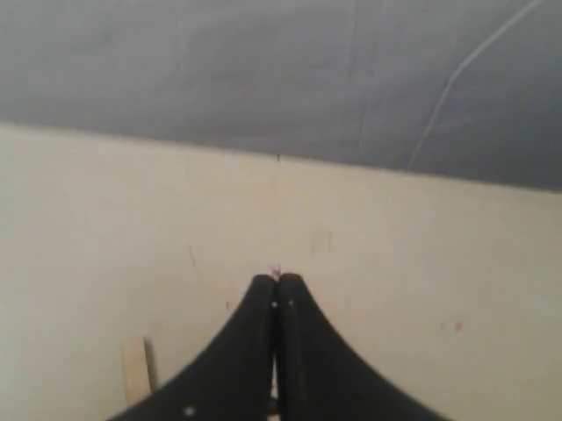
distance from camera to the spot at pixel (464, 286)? 39.6 centimeters
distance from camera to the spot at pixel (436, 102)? 57.1 centimeters
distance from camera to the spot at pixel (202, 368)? 7.2 centimeters
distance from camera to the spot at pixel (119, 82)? 61.7 centimeters
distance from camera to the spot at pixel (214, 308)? 36.5 centimeters
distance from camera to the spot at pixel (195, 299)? 36.8 centimeters
